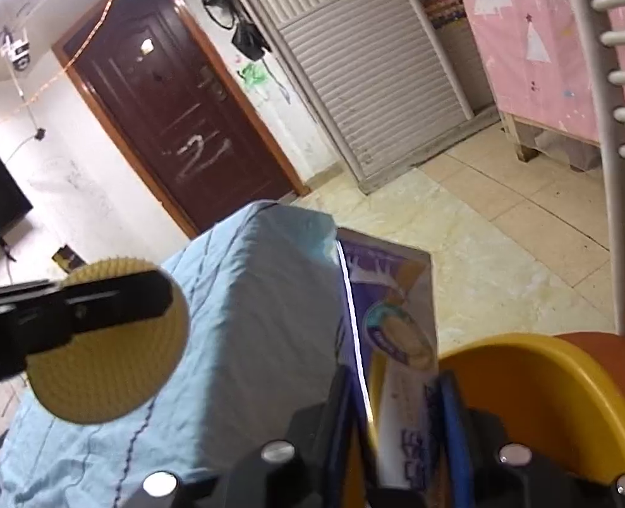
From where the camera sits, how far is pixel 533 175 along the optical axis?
142.9 centimetres

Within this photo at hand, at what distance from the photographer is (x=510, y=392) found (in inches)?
10.07

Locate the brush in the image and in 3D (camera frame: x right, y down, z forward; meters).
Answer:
(117, 340), at (-0.076, 0.030, 0.133)

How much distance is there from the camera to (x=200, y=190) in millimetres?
2661

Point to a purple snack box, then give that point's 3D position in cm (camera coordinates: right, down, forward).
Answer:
(395,334), at (2.5, 2.4, 11.4)

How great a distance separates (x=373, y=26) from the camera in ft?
5.69

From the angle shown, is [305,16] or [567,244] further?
[305,16]

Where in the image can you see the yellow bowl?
(546, 397)

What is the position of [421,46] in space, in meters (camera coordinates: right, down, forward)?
(0.515, -1.111, 1.796)

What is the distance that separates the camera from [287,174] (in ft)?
8.71

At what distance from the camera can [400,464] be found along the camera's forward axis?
0.274 ft

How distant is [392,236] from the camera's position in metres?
1.68

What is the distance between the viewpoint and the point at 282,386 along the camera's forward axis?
264 mm

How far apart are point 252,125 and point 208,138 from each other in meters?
0.31

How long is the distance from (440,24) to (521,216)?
1228 mm

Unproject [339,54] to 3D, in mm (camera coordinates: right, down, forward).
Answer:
(89, -1009, 1786)

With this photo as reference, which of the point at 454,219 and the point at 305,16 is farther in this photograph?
the point at 305,16

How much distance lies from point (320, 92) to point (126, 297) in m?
1.93

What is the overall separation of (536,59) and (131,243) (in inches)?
101.12

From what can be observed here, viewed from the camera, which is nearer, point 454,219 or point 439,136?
point 454,219
